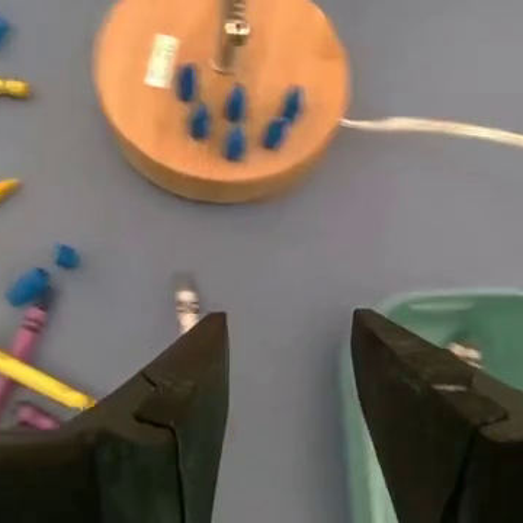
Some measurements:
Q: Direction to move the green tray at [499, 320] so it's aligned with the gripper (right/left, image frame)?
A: left
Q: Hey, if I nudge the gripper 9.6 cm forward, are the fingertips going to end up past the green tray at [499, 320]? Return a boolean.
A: false
